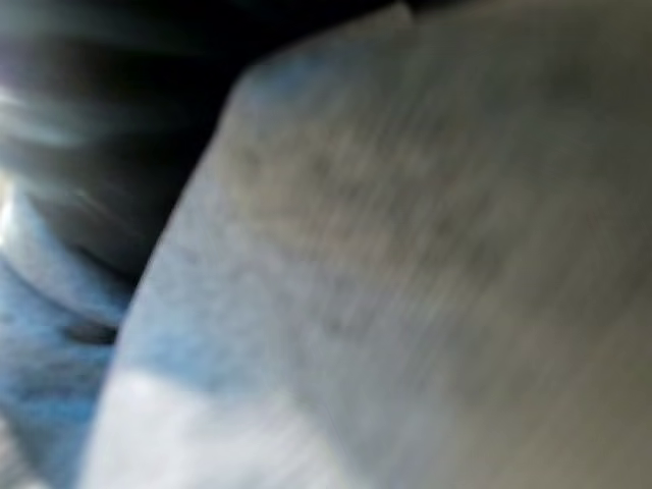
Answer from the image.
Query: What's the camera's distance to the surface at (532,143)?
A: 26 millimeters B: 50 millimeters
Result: B
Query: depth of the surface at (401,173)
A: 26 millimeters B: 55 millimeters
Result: B
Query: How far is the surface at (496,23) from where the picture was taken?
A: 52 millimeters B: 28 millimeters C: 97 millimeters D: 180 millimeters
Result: A
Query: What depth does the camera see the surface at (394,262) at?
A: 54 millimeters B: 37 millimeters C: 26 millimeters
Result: A
